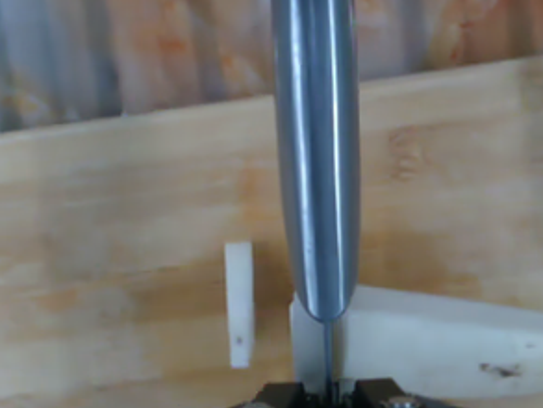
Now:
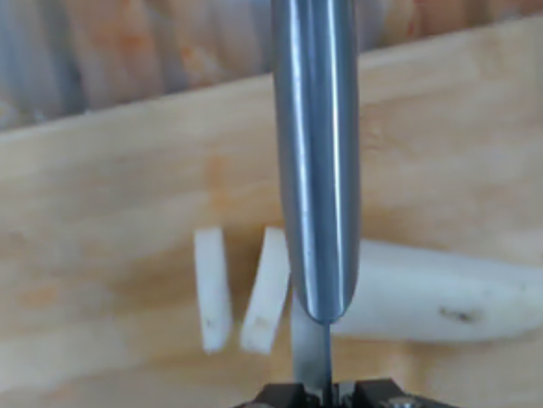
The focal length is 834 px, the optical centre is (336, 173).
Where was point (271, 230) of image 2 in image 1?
hidden
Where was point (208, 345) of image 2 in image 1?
[235, 363]
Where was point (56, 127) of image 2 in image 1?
[90, 127]
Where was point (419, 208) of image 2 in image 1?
[453, 235]
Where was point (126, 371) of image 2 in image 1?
[142, 382]
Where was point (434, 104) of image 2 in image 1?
[475, 132]
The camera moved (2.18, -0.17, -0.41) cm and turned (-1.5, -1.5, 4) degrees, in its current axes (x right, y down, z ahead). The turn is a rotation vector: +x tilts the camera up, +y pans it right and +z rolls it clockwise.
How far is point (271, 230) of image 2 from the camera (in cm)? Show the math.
Match in image 1: hidden, so can't triangulate
Depth by eye: about 31.5 cm
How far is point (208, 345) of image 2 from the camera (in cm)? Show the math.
Match in image 1: (235, 363)
Lens distortion: small
With the camera's turn undone = (235, 363) rotated by (1.5, 1.5, -4) degrees = (270, 345)
Disparity in x = 270 - 208 = 62 px
Pixels from centre = 270 - 336 = -66 px
Depth = (focal length * move right - pixels from centre * move ahead) / disparity = (834 * 2.18 - (-66) * (-0.41)) / 62 = (1818.12 - 27.06) / 62 = 1791.06 / 62 = 28.9 cm
